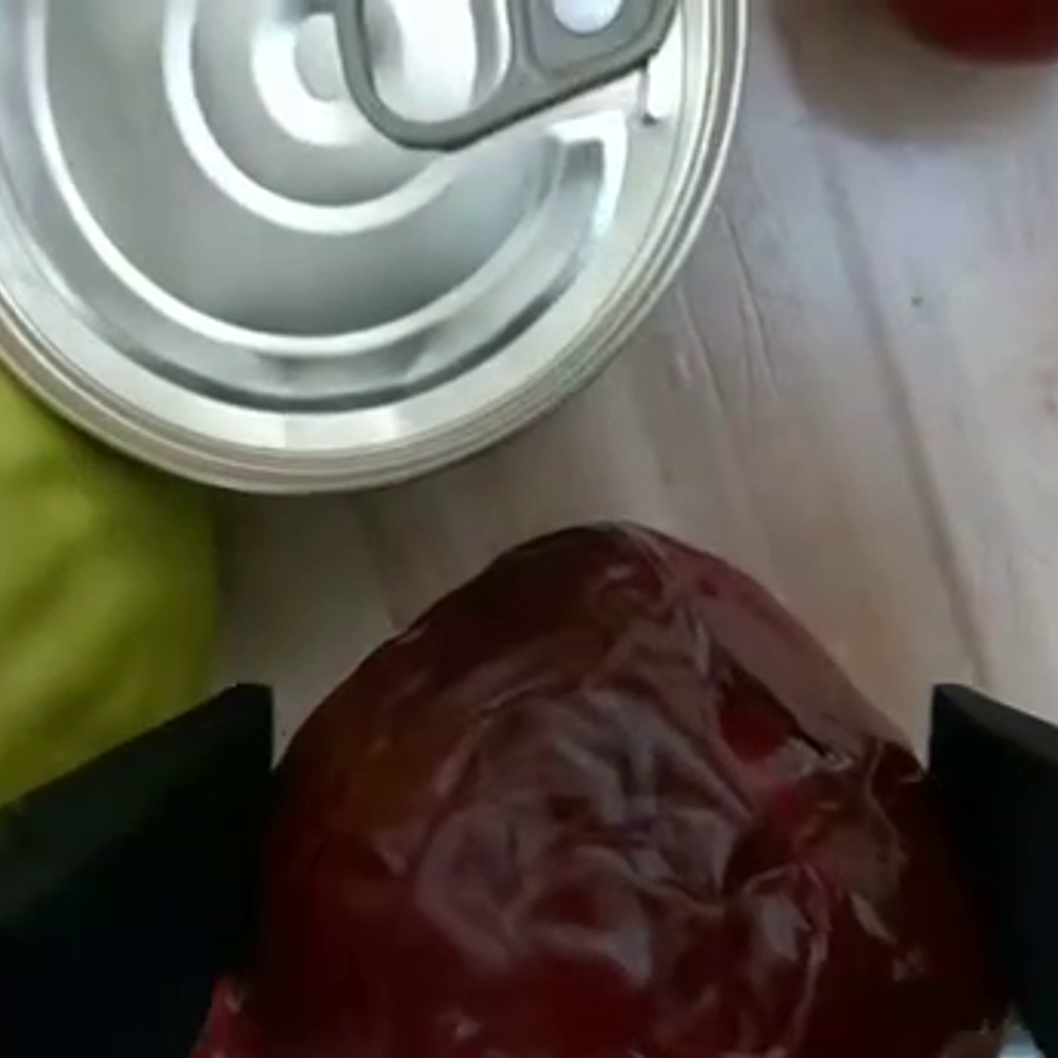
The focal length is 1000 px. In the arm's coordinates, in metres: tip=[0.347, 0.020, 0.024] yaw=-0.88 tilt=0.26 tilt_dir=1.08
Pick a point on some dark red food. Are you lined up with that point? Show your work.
Dark red food: pixel (596, 829)
Spot straight below the gripper: (605, 725)
Offset right in the picture ~ -0.001 m
Offset up in the picture ~ 0.001 m
Picture right, in the arm's axes = (cos(yaw), sin(yaw)) = (cos(-0.88), sin(-0.88)) = (0.637, -0.771)
Picture up, in the arm's axes = (-sin(yaw), cos(yaw)) = (0.771, 0.637)
Move = offset right * picture right + offset up * picture up = -0.001 * (0.637, -0.771) + 0.001 * (0.771, 0.637) = (0.000, 0.001) m
Target = tip + move = (0.347, 0.020) + (0.000, 0.001) = (0.347, 0.021) m
Length of the move = sqrt(0.000**2 + 0.001**2) = 0.001 m
Lined up (within 0.02 m)? 0.001 < 0.02, so yes
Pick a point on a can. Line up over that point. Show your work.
Can: pixel (305, 213)
Spot straight below the gripper: (605, 725)
Offset right in the picture ~ -0.031 m
Offset up in the picture ~ 0.055 m
Picture right, in the arm's axes = (cos(yaw), sin(yaw)) = (cos(-0.88), sin(-0.88)) = (0.637, -0.771)
Picture up, in the arm's axes = (-sin(yaw), cos(yaw)) = (0.771, 0.637)
Move = offset right * picture right + offset up * picture up = -0.031 * (0.637, -0.771) + 0.055 * (0.771, 0.637) = (0.023, 0.059) m
Target = tip + move = (0.347, 0.020) + (0.023, 0.059) = (0.370, 0.079) m
Length of the move = sqrt(0.023**2 + 0.059**2) = 0.063 m
Lined up to begin with (within 0.02 m)? 0.063 >= 0.02, so no
